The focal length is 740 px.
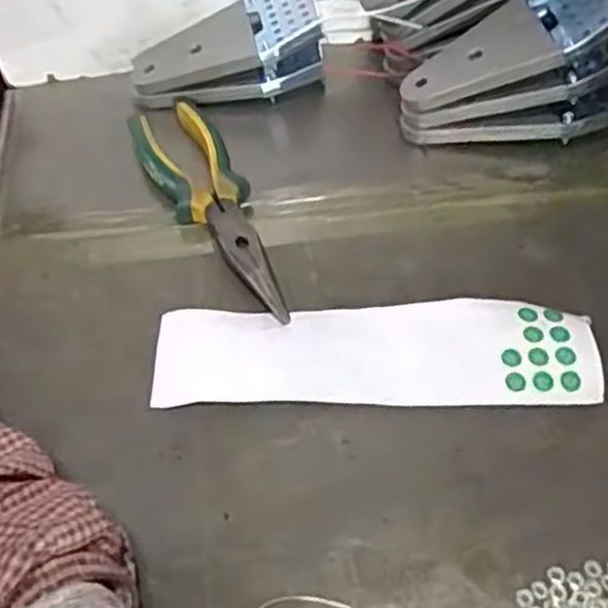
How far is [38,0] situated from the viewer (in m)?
0.506

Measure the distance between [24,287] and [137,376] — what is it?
99mm

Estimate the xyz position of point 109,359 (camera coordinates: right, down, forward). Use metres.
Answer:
(-0.105, 0.030, 0.398)

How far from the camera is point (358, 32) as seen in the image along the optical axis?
0.561 metres

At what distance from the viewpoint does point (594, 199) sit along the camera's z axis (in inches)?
18.09

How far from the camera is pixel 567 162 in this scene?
1.596 feet

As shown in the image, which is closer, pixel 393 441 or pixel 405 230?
pixel 393 441

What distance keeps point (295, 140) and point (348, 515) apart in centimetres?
26.0

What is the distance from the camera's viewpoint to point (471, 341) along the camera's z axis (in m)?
0.388

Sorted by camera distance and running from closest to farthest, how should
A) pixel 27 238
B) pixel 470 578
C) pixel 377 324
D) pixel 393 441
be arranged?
pixel 470 578 < pixel 393 441 < pixel 377 324 < pixel 27 238

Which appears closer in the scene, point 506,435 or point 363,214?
point 506,435

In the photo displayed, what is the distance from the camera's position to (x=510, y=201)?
46.0 centimetres

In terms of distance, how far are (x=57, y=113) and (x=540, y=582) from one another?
16.99 inches

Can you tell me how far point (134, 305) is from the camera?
0.418 meters

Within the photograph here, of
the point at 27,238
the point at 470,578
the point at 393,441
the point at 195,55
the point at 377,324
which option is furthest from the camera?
the point at 195,55

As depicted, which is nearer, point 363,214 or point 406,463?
point 406,463

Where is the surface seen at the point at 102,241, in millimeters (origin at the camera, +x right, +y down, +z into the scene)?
(-123, -39, 448)

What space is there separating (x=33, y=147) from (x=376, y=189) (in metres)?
0.240

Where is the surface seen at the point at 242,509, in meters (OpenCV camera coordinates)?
(-0.029, 0.094, 0.348)

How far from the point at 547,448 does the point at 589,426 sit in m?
0.025

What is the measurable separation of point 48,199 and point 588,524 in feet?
1.164

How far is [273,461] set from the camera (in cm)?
35.9

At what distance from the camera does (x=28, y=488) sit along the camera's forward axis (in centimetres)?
27.2
